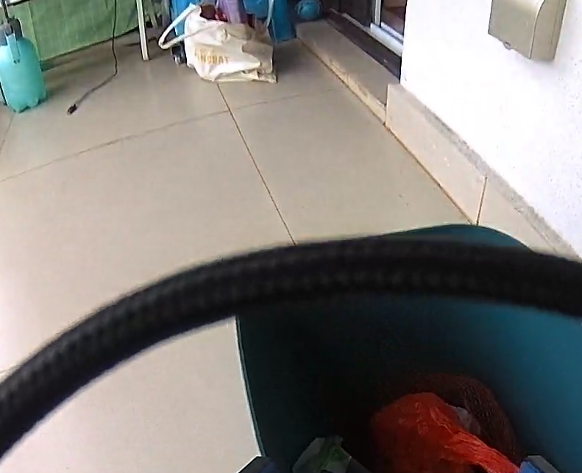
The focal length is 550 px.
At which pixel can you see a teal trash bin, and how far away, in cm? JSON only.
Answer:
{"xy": [559, 354], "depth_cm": 30.9}

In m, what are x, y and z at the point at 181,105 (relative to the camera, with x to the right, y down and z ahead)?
(-0.268, -0.315, 1.262)

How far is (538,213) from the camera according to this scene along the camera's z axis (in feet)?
2.25

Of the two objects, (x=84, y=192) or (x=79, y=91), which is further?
(x=79, y=91)

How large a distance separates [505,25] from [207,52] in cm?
86.6

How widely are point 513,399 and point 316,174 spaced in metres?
0.65

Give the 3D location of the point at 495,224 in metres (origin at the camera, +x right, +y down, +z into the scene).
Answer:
(0.300, -0.023, 0.767)

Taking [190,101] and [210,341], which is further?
[190,101]

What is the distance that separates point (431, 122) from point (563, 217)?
328 millimetres

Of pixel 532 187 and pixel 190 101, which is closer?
pixel 532 187

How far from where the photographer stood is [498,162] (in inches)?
29.76

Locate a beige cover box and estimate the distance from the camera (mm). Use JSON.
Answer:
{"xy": [526, 12], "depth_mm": 550}

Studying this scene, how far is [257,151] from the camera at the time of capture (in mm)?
1049

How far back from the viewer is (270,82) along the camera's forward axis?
4.329 ft

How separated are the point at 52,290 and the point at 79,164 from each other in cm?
39.1

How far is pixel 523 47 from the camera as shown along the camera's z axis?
1.894ft

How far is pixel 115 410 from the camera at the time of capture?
24.17 inches

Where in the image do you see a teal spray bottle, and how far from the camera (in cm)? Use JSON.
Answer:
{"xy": [18, 74], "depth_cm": 134.2}

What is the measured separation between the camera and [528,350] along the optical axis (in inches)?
13.53

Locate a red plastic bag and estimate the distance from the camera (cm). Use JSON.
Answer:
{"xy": [434, 449], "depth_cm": 35.7}

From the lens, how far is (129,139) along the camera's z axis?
115.6 cm

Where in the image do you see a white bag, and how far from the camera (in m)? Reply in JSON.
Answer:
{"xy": [224, 45], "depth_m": 1.251}
